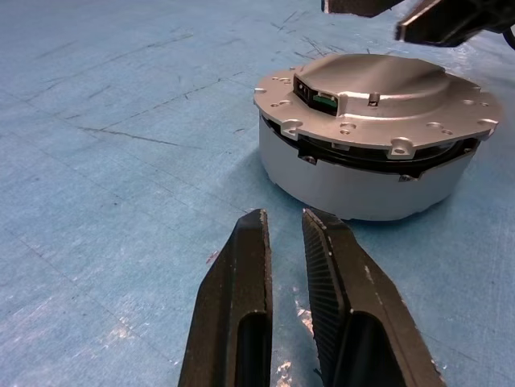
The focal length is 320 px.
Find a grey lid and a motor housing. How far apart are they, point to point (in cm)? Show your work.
Grey lid: at (373, 105), depth ~ 11.4 cm
Motor housing: at (361, 182), depth ~ 11.5 cm
Offset in the image plane ~ 2.8 cm
Depth offset = 11.5 - 11.4 = 0.1 cm
Distance = sqrt(offset in the image plane**2 + depth offset**2) = sqrt(2.8**2 + 0.1**2) = 2.8 cm
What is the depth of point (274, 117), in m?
0.12
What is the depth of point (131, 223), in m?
0.14
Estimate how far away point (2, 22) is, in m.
0.31
